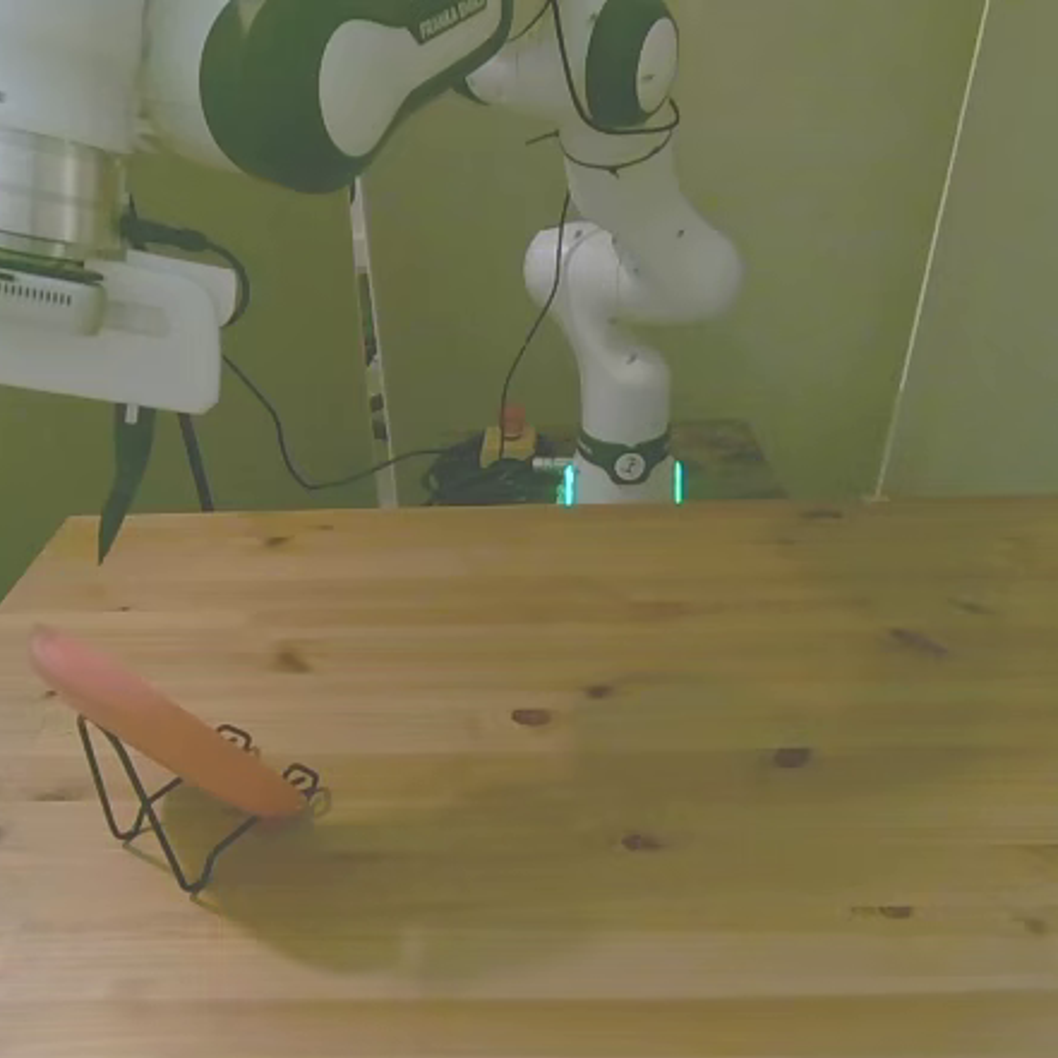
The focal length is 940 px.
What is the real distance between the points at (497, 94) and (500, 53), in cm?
4.4
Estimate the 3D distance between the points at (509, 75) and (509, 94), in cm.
2.3
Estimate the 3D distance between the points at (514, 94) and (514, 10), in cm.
13.0
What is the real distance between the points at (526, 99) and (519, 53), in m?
0.041
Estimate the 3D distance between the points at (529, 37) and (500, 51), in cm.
3.8
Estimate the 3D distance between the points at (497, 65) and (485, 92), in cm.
4.3
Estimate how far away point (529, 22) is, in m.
0.730
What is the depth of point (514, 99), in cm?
81.0
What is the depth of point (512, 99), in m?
0.813
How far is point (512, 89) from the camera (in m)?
0.797
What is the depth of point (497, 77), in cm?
79.4
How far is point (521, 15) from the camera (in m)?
0.680
